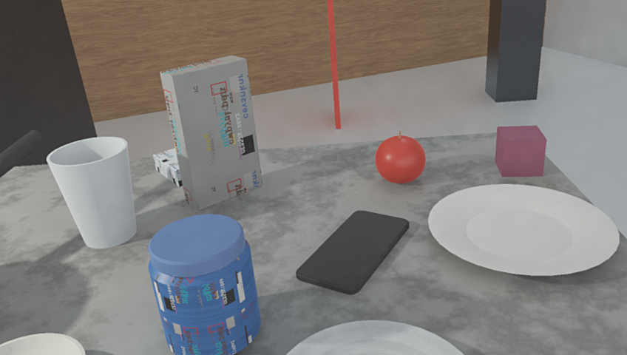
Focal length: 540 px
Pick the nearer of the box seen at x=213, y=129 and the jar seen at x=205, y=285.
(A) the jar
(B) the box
(A)
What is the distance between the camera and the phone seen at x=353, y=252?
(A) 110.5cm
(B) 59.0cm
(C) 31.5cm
(B)
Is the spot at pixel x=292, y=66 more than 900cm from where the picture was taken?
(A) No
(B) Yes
(A)
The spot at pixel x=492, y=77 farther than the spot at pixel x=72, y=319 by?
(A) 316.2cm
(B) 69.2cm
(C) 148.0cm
(A)
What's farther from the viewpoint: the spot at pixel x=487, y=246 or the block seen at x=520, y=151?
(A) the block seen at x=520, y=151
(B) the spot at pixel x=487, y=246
(A)
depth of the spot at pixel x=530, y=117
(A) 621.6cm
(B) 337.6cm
(B)
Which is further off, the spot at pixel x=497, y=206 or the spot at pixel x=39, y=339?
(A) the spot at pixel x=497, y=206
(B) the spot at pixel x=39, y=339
(A)
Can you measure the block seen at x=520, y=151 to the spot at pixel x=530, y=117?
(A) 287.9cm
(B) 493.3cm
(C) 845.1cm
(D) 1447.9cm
(A)
